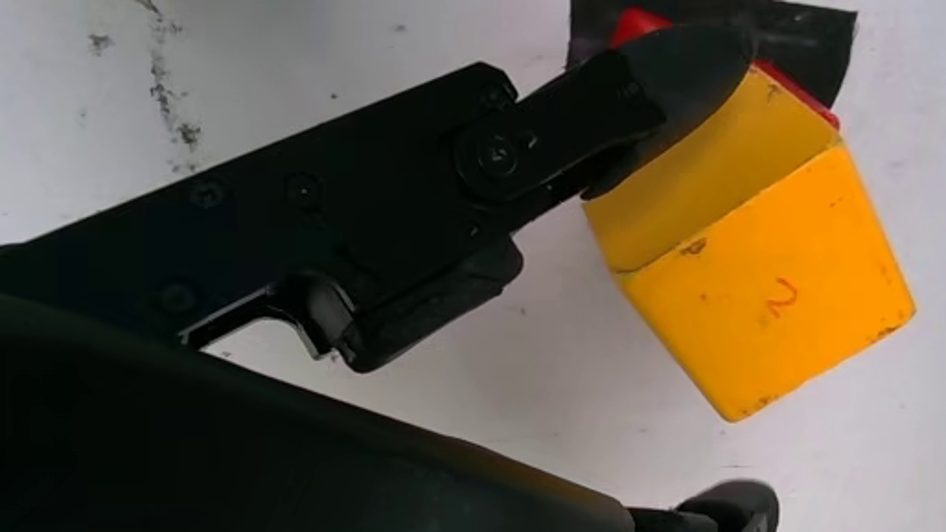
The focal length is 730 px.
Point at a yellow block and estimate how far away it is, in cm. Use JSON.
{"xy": [742, 242], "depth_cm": 12.9}
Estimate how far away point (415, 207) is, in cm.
8.6
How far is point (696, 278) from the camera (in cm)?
13.1
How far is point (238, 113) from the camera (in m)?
0.19
